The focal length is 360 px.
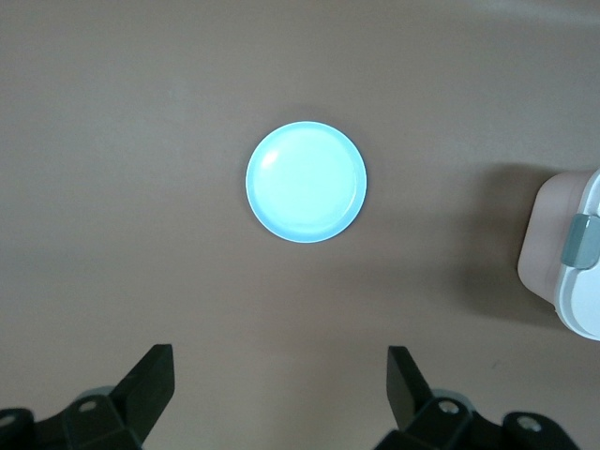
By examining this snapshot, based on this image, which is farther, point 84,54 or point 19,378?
point 19,378

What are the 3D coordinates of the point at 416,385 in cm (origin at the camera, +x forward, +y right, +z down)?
(11.8, 3.7, 5.1)

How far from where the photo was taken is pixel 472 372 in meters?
0.625

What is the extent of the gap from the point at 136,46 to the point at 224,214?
0.946 feet

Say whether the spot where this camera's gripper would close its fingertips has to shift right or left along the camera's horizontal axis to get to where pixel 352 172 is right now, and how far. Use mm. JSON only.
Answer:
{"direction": "right", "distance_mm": 88}

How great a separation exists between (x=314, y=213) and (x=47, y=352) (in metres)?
0.521

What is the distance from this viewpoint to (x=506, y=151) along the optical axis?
0.572m

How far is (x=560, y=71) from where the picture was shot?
55.4cm

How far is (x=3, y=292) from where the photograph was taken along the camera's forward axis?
0.608 metres

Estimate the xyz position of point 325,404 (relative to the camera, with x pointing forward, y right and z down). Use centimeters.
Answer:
(63.4, 4.0, 30.8)

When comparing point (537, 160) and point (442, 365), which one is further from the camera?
point (442, 365)

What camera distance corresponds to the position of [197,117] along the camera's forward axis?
1.859ft

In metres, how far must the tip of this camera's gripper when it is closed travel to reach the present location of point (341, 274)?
0.443

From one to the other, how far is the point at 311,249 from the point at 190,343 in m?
0.263

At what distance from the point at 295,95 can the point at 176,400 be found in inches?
21.90

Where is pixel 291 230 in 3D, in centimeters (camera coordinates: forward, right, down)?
(58.4, -1.9, 0.2)

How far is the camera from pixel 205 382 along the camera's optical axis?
630 mm

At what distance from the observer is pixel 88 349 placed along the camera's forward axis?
2.040 feet

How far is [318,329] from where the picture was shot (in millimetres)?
615

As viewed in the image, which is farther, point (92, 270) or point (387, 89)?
point (92, 270)

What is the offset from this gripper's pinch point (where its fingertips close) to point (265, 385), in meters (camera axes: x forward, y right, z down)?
(0.465, -0.054, 0.210)

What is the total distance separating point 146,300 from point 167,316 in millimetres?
44

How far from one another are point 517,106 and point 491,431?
23.38 inches

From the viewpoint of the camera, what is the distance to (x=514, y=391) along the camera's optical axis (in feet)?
2.065

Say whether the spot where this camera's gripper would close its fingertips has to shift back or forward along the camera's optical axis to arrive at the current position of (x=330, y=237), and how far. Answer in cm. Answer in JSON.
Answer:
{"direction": "forward", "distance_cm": 41.1}
